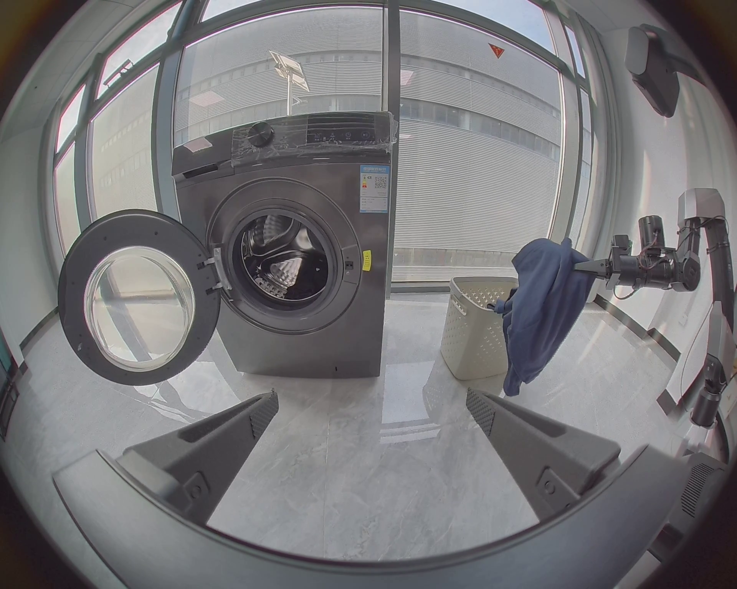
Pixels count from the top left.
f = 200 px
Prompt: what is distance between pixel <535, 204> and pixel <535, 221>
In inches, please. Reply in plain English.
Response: Roughly 5.5 inches.

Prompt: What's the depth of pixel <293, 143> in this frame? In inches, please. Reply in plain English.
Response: Depth: 14.0 inches.

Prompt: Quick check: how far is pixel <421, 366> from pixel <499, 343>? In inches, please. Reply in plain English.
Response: roughly 13.0 inches

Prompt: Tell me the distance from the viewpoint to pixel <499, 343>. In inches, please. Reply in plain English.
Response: Somewhere near 24.4 inches.

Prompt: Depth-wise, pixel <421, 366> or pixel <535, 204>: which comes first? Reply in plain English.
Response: Looks like pixel <421, 366>.

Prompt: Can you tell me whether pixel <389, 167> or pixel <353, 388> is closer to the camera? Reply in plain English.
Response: Pixel <389, 167>, by the look of it.

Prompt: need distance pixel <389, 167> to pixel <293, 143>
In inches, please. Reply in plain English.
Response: About 8.7 inches.

